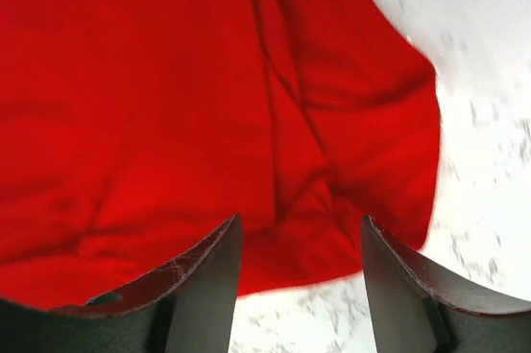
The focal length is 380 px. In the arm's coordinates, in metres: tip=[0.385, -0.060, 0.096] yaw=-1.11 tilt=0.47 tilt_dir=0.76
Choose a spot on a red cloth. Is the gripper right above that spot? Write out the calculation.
Red cloth: at (180, 94)
Spot straight below the gripper: (321, 154)
Error right in the picture ≈ -0.082 m
Error up in the picture ≈ 0.034 m
Picture right, in the arm's axes = (cos(yaw), sin(yaw)) = (cos(-1.11), sin(-1.11)) = (0.445, -0.896)
Picture up, in the arm's axes = (-sin(yaw), cos(yaw)) = (0.896, 0.445)
Move = error right × picture right + error up × picture up = -0.082 × (0.445, -0.896) + 0.034 × (0.896, 0.445) = (-0.006, 0.089) m
Goal = tip + move = (0.385, -0.060) + (-0.006, 0.089) = (0.379, 0.029) m
Distance to move = √((-0.006)² + 0.089²) = 0.089 m
Lined up (within 0.02 m)? 0.089 ≥ 0.02, so no
